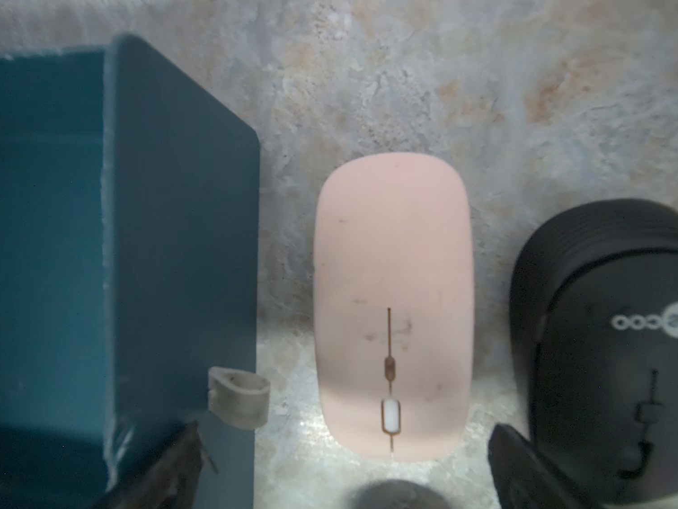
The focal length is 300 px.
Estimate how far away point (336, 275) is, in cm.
10.8
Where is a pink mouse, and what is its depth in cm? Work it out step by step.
Position in the image: (392, 304)
Endpoints: (393, 152), (393, 460)
Span in pixels = 460 - 152 = 308 px
Physical span ≈ 10.8 cm
Depth = focal length * physical span / span in pixels = 300 * 10.8 / 308 = 10.5 cm
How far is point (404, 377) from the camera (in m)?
0.106
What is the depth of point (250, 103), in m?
0.130
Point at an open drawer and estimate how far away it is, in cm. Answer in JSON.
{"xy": [183, 234], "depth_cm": 8.7}
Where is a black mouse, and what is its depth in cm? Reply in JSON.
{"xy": [631, 349], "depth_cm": 8.7}
